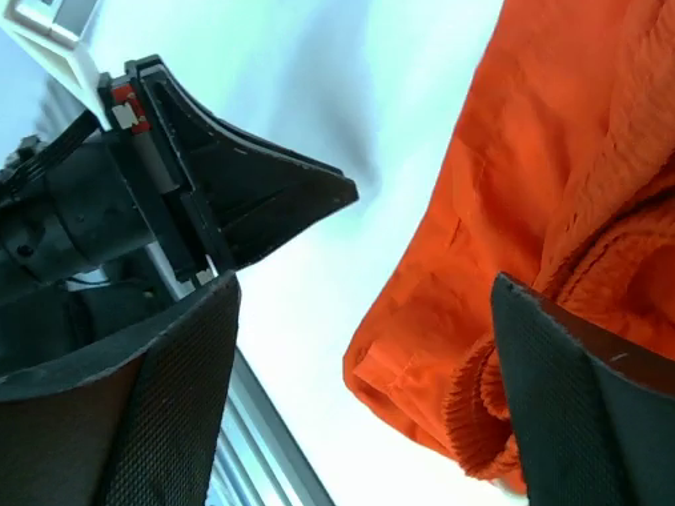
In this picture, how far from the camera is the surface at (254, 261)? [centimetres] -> 27.3
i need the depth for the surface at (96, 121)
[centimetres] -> 21.8
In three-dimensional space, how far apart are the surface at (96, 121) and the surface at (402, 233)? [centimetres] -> 16.7
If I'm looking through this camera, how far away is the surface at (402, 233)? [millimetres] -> 300
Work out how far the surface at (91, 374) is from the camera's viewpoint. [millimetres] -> 77
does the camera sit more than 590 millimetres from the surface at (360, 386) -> No
